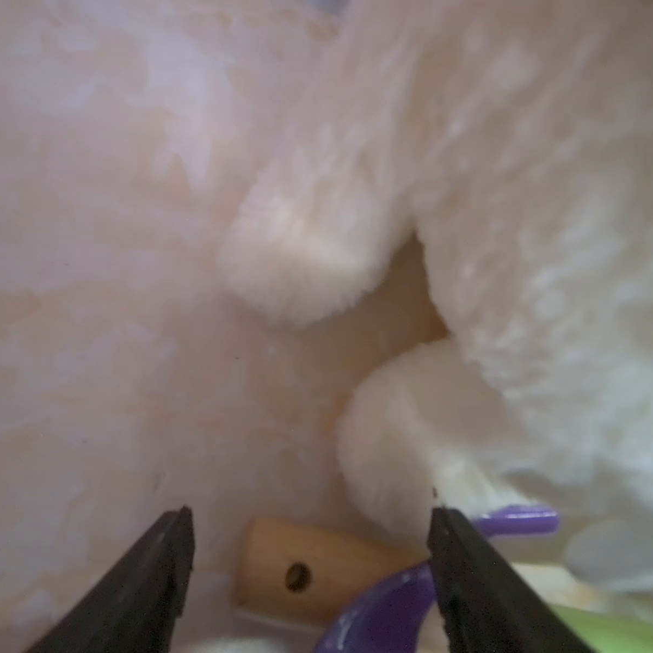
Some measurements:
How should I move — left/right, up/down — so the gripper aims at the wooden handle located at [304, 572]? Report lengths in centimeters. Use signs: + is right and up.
[-0.1, -1.6]
